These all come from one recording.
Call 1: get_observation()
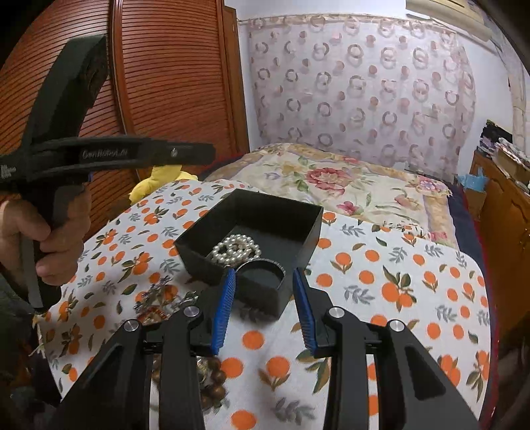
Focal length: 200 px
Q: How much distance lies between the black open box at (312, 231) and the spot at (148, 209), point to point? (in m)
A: 0.347 m
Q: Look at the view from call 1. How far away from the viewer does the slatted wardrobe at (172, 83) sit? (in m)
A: 0.755 m
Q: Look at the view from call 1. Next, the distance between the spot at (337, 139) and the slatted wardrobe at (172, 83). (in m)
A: 1.608 m
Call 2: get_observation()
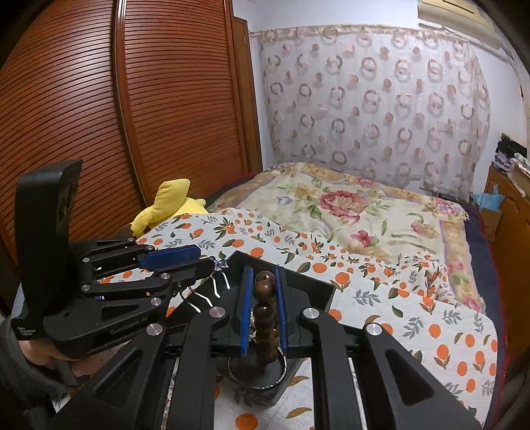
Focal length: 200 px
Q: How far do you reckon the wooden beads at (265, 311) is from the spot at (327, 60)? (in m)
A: 2.093 m
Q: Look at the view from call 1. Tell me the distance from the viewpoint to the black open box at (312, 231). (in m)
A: 0.210 m
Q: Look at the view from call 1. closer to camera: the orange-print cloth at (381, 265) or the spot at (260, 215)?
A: the orange-print cloth at (381, 265)
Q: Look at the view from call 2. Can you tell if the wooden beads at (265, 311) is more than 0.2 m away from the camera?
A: no
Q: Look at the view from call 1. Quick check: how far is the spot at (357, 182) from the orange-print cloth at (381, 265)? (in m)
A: 0.885 m
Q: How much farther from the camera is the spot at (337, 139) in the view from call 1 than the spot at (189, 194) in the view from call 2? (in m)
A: 0.829 m
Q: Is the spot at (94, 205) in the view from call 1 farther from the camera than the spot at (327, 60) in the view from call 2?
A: no
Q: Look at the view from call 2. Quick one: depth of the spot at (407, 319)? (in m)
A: 0.188 m
